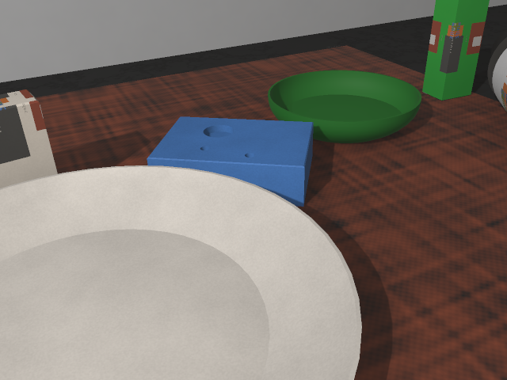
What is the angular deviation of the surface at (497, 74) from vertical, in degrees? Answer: about 3°
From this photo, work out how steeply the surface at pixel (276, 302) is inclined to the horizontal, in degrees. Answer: about 29°
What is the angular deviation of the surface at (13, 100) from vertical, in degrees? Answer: about 90°
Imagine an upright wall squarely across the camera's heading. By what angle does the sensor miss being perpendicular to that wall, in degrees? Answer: about 60°
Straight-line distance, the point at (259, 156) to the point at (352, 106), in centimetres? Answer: about 12 cm
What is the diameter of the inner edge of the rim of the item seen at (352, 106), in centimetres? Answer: about 9 cm
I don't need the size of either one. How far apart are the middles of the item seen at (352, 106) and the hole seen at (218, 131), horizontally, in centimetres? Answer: about 9 cm
